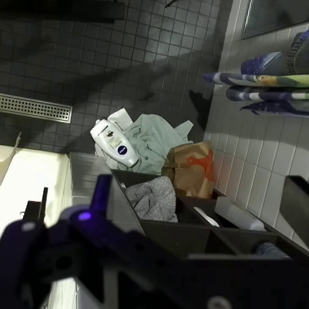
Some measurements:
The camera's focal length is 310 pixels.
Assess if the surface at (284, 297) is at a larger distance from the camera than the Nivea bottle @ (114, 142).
Nope.

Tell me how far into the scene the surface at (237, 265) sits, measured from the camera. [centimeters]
9.4 centimeters.

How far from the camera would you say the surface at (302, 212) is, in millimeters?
144 millimeters.

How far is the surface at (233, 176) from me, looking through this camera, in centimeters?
119.5 centimeters.

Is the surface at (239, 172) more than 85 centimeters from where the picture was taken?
Yep.

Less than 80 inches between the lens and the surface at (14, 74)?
Yep.

